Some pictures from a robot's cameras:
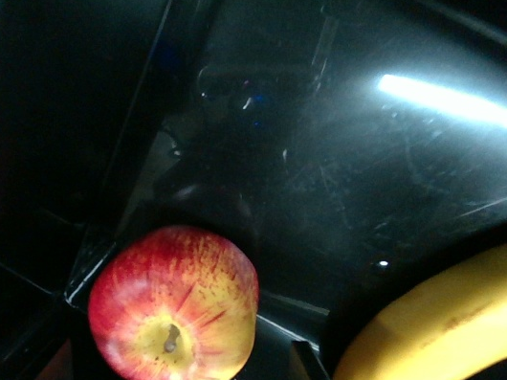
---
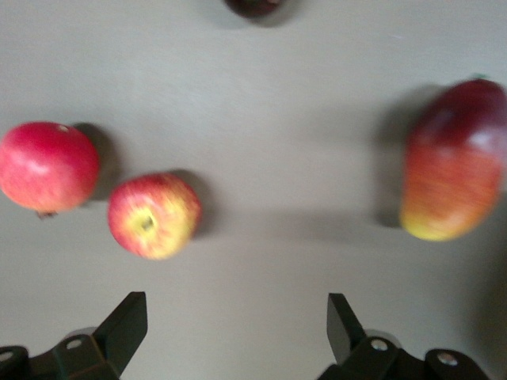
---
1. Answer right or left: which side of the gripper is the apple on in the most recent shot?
left
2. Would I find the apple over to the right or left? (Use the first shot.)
left
